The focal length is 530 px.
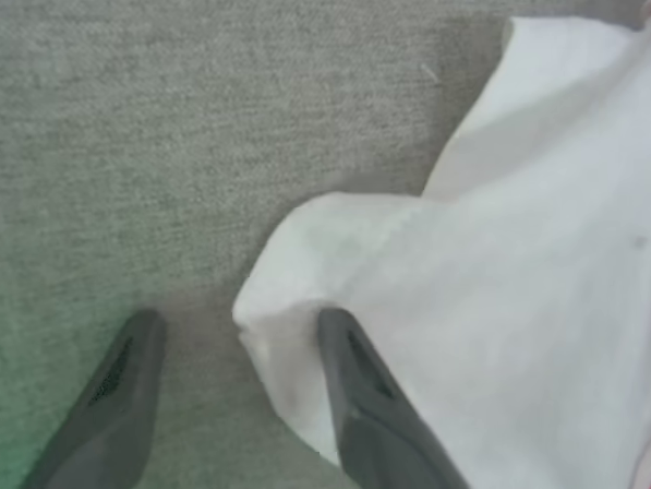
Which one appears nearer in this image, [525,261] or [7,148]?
[7,148]

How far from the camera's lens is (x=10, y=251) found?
78mm

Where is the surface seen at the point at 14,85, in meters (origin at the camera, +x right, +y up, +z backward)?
(-0.050, 0.026, -0.081)

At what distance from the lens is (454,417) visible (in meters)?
0.111

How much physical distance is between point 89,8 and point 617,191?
111 mm

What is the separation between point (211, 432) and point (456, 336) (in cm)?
5.3

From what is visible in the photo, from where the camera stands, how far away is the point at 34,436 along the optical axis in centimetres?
7.8

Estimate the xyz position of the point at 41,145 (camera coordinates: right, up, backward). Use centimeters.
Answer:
(-4.6, 1.6, -8.2)

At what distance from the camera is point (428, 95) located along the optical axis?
12.2 cm

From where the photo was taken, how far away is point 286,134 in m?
0.104

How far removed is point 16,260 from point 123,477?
3.8cm

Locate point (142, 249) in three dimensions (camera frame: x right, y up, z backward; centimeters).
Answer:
(-3.1, -0.1, -8.9)

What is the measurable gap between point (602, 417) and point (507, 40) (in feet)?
0.272

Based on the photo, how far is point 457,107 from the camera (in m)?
0.127

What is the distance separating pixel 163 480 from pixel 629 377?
0.333 feet

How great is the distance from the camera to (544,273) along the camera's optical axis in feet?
0.390

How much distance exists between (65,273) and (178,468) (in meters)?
0.039

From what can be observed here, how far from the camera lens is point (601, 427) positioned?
0.402 feet

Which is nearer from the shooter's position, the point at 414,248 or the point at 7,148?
the point at 7,148

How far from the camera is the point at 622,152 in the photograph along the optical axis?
4.78 inches

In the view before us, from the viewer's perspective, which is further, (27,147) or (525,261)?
(525,261)
